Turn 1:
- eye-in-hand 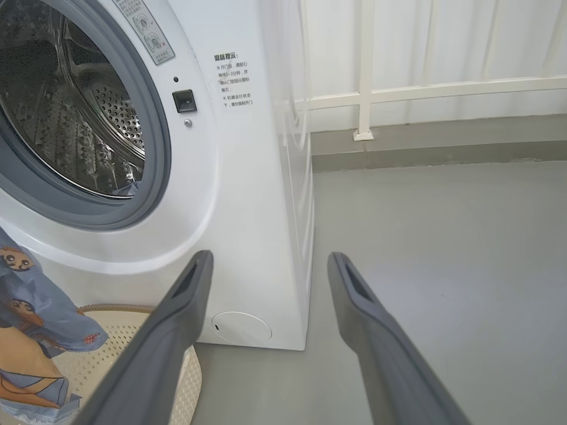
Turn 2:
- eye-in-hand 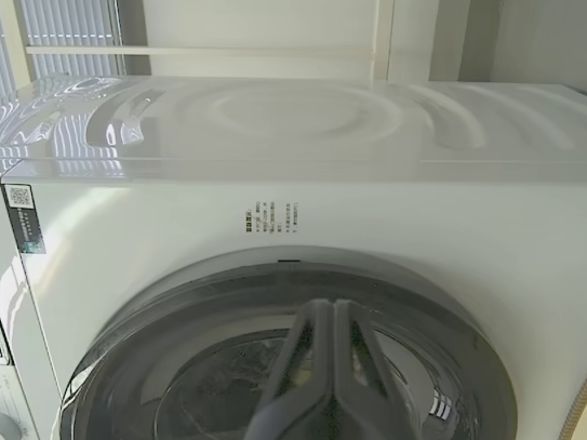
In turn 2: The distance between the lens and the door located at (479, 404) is 48 cm.
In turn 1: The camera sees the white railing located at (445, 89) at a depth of 97 cm.
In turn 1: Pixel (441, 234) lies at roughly 72 cm from the camera.
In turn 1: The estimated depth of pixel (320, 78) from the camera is 98 cm.
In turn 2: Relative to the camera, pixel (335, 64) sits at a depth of 117 cm.
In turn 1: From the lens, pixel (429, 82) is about 99 cm away.
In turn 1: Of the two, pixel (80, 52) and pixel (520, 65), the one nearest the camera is pixel (80, 52).
